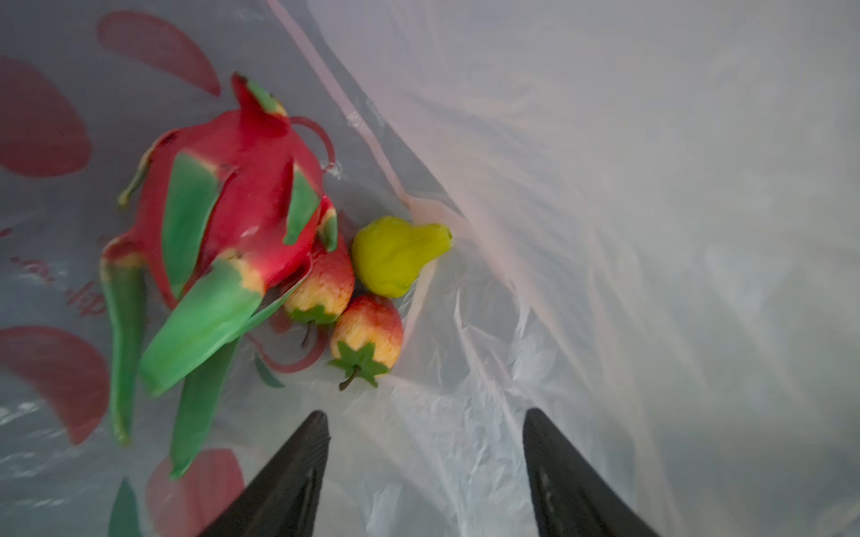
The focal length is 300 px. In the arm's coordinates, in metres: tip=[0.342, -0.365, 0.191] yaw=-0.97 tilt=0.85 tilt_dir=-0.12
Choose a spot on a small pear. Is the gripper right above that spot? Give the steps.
Small pear: pixel (395, 255)
Where the gripper would land: (289, 361)
Offset right in the image ≈ 0.063 m
Offset up in the image ≈ 0.074 m
Image right, in the arm's axes = (cos(yaw), sin(yaw)) = (cos(-0.97), sin(-0.97)) = (0.565, -0.825)
Image up, in the arm's axes = (-sin(yaw), cos(yaw)) = (0.825, 0.565)
Move = offset right × image right + offset up × image up = 0.063 × (0.565, -0.825) + 0.074 × (0.825, 0.565) = (0.097, -0.010) m
Target = tip + move = (0.342, -0.365) + (0.097, -0.010) = (0.439, -0.375) m
Distance to move = √(0.097² + (-0.010)²) = 0.098 m
Lined up (within 0.02 m)? 0.098 ≥ 0.02, so no
